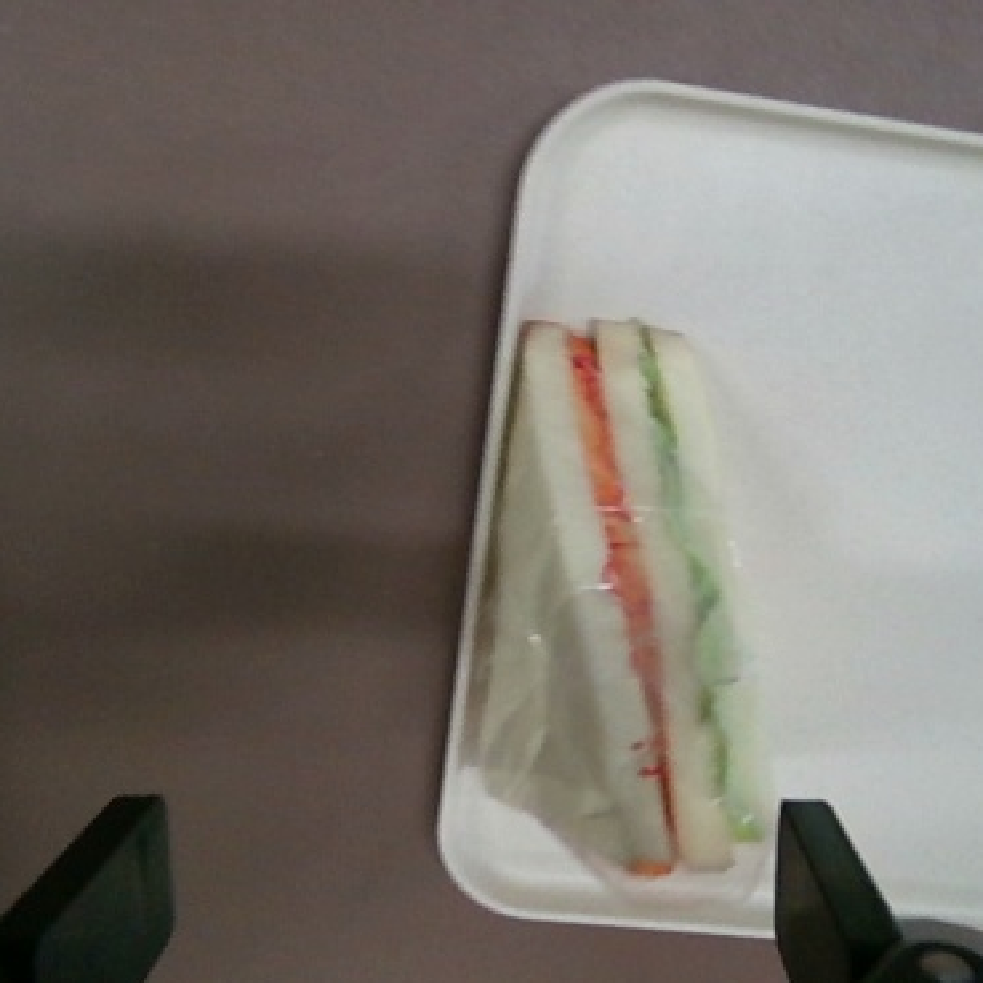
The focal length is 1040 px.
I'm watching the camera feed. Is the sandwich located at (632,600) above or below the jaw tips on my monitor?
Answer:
Above.
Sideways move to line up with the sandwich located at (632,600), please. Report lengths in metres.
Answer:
Right: 0.031 m.
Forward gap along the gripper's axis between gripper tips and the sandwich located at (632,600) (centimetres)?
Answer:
9.6 cm.
